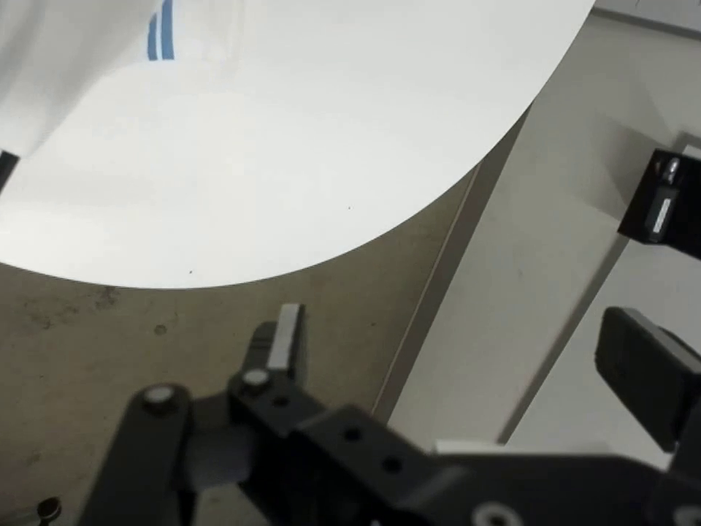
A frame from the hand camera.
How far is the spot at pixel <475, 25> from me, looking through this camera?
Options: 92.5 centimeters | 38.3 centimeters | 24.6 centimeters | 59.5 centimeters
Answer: 59.5 centimeters
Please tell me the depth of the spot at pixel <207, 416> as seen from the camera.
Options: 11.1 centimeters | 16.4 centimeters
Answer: 11.1 centimeters
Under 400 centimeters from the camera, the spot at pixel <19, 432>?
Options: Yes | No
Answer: Yes
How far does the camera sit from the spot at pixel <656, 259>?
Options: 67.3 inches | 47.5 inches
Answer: 47.5 inches
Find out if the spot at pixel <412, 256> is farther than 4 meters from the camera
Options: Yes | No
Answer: No
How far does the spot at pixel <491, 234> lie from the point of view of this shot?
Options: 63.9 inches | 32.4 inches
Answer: 63.9 inches
